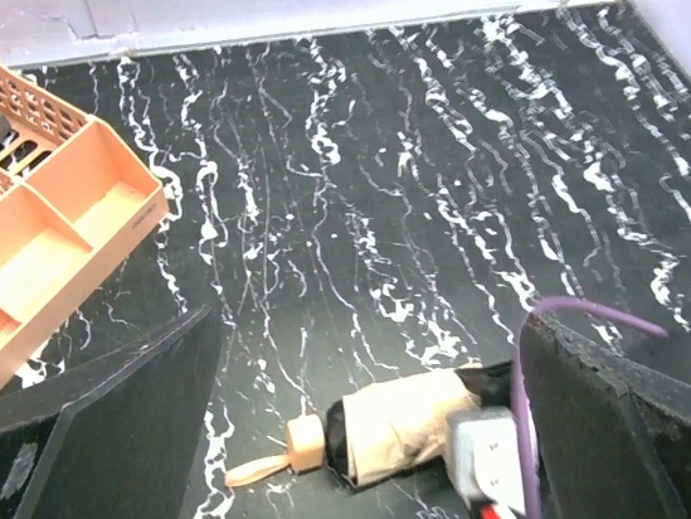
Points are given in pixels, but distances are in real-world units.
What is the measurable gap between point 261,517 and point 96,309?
0.742 feet

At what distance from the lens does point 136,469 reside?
101 mm

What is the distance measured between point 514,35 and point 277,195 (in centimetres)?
41.8

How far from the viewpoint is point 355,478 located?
0.41 m

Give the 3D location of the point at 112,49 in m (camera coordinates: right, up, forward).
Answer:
(-0.267, 0.242, 0.634)

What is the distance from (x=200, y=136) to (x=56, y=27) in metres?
0.21

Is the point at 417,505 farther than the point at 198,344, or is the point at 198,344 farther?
the point at 417,505

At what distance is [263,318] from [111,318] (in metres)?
0.13

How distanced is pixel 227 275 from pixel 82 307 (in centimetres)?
12.6

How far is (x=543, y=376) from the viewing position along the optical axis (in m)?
0.13

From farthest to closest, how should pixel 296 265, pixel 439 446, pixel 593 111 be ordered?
pixel 593 111 → pixel 296 265 → pixel 439 446

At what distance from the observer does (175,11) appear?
630 millimetres

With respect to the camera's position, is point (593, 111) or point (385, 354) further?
point (593, 111)

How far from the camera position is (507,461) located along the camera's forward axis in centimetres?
28.9

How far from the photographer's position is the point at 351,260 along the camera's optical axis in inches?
21.09

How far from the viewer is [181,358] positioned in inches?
4.81

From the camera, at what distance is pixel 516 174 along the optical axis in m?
0.61

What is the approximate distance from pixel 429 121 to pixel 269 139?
0.19 meters

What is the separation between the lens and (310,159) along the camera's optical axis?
58.9cm

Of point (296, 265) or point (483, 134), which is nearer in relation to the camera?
point (296, 265)

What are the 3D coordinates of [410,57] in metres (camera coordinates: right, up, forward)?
(0.084, 0.257, 0.683)

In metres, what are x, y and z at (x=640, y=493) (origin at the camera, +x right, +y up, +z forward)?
(0.045, -0.035, 0.080)

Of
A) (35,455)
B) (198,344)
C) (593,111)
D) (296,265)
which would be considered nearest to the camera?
(35,455)
